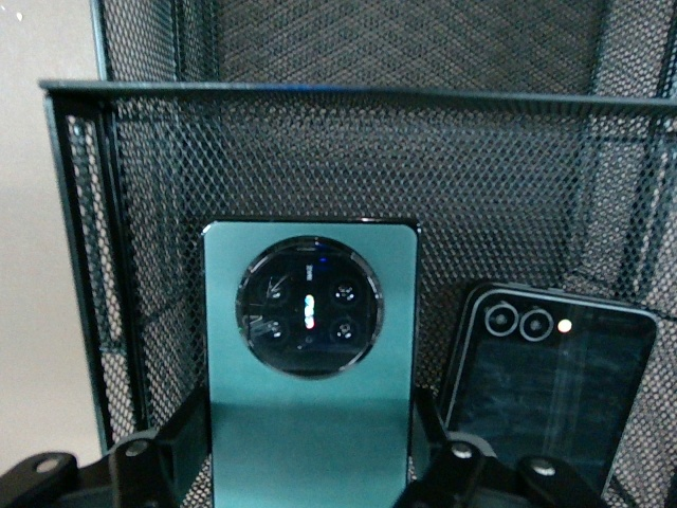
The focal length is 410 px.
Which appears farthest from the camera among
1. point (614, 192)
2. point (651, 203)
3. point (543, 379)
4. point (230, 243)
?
point (614, 192)

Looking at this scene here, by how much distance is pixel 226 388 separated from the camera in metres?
0.137

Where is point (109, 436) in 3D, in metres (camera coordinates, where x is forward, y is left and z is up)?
(0.139, 0.079, -0.062)

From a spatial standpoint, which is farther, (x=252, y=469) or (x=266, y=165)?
(x=266, y=165)

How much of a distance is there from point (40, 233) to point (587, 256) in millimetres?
362

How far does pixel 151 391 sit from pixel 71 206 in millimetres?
84

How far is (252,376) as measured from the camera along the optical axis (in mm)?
136

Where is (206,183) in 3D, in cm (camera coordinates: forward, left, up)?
(25.6, 8.4, 4.5)

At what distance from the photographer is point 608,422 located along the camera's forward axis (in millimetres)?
156

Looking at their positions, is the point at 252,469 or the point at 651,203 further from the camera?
the point at 651,203

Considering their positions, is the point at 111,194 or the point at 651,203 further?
the point at 651,203

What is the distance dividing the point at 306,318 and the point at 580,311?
97mm

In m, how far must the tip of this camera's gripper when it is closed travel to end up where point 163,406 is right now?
0.069

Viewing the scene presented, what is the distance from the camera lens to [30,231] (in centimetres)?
27.0

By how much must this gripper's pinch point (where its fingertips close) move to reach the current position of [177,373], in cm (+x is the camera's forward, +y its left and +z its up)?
(3.1, 6.8, 0.4)

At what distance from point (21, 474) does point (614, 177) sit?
0.978ft

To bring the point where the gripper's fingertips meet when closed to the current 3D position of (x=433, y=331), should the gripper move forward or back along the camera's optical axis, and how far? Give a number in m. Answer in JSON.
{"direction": "forward", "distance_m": 0.128}

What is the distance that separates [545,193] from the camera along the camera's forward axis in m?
0.273

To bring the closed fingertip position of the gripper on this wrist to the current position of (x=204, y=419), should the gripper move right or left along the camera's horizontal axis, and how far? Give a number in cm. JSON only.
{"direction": "left", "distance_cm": 3.6}

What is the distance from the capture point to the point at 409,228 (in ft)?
0.430

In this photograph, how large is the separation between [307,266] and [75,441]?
0.298 m

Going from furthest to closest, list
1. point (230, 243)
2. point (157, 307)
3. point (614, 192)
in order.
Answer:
point (614, 192)
point (157, 307)
point (230, 243)

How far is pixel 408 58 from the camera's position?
25.1 cm

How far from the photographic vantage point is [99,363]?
133 millimetres

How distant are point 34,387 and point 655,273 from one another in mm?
404

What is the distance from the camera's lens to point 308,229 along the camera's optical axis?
129 mm

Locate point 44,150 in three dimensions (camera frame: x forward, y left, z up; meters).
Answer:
(0.258, 0.188, 0.067)
